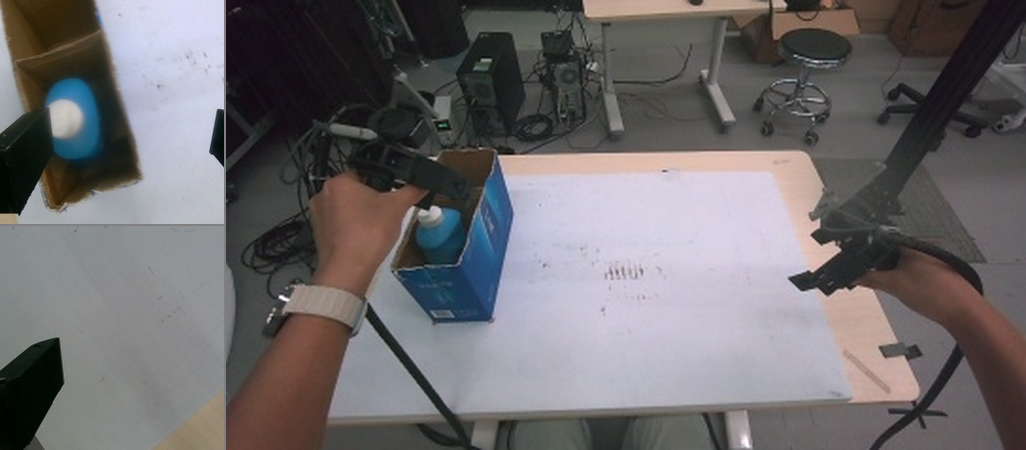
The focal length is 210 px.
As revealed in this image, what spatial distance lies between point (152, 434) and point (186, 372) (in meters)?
0.09

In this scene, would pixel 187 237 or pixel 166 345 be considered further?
pixel 187 237

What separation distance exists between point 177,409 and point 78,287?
200 millimetres

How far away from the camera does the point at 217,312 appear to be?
0.904 ft

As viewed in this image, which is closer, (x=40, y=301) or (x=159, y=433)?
(x=159, y=433)

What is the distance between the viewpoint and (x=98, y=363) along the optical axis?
0.877ft

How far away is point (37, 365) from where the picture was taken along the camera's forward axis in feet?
0.26

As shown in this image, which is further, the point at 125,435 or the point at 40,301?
the point at 40,301

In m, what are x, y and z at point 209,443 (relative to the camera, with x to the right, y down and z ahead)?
(0.128, 0.138, 0.267)

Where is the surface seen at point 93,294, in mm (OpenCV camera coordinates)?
(-24, -56, 281)

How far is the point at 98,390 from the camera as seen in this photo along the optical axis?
262 millimetres

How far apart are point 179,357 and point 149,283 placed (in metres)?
0.11

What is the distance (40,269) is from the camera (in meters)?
0.29

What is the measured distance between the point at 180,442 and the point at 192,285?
0.21 metres

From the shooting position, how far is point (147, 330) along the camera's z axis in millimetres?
273

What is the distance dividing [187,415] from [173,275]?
0.18 meters

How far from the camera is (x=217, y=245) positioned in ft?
0.95

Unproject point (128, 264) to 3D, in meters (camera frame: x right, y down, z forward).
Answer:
(0.023, -0.100, 0.287)

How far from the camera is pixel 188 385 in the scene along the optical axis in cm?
26.1

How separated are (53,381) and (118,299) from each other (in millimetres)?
203

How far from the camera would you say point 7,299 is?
0.28 m
